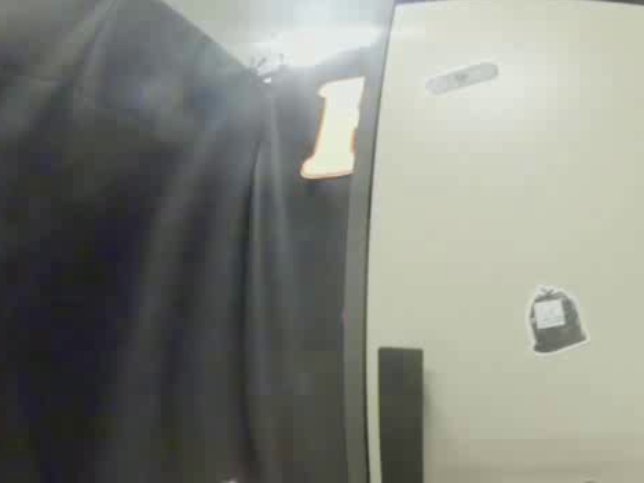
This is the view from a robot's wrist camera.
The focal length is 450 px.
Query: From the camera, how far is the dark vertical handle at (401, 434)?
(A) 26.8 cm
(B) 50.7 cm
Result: (A) 26.8 cm
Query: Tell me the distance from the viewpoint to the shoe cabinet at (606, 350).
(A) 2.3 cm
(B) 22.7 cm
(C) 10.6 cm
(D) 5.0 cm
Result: (B) 22.7 cm
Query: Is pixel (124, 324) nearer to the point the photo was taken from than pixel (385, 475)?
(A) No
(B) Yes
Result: (A) No
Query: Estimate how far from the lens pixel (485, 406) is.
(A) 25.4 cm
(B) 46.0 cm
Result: (A) 25.4 cm
